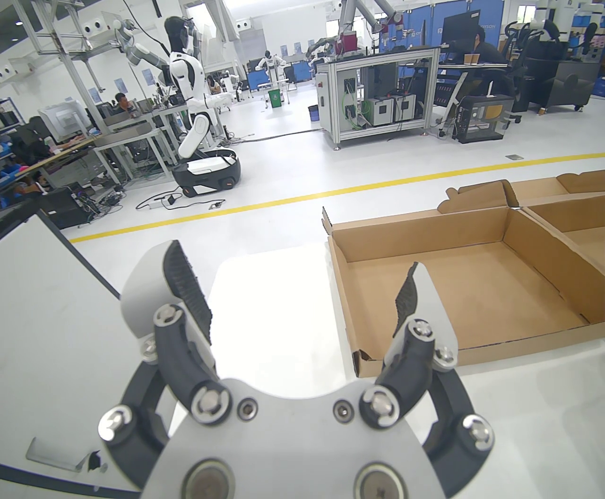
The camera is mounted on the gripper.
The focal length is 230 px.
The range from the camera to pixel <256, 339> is 0.3 metres.
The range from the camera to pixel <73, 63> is 2.6 metres.
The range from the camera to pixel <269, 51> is 5.3 metres.
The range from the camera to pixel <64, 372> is 0.4 metres.
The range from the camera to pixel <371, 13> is 2.6 metres.
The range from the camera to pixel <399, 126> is 2.8 metres.
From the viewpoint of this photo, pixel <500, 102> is 2.2 metres away.
